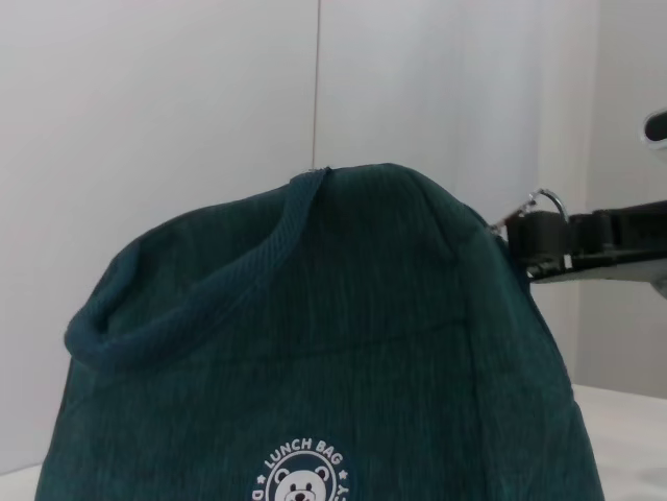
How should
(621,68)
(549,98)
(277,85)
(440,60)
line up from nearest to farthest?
(277,85), (440,60), (549,98), (621,68)

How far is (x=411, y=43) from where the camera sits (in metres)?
0.838

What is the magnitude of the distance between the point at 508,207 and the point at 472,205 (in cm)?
15.3

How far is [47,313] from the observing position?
18.22 inches

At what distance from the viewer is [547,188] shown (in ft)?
4.298

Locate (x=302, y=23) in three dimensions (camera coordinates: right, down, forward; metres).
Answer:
(-0.025, -0.238, 0.662)

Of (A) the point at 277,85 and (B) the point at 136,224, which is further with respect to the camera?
(A) the point at 277,85

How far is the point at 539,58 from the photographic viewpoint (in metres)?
1.222

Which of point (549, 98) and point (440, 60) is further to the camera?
point (549, 98)

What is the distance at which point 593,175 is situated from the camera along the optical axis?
154.6 cm

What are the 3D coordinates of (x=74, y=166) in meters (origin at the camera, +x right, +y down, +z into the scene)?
(-0.186, -0.064, 0.472)

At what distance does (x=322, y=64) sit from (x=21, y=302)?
0.400 metres

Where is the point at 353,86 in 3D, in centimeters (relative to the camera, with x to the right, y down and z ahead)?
(3.2, -19.4, 73.9)

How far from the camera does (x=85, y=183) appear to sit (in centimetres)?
48.1

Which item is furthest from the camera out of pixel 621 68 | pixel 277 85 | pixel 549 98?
pixel 621 68

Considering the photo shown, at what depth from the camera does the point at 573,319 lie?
1523mm

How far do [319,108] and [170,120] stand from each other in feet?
0.669

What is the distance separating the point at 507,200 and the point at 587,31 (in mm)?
586

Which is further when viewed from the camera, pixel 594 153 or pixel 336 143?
pixel 594 153

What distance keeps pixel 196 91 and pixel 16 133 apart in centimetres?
16.5

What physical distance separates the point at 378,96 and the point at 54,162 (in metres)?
0.433

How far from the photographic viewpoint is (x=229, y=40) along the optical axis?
58.4 centimetres

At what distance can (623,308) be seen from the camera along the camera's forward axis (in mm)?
1500
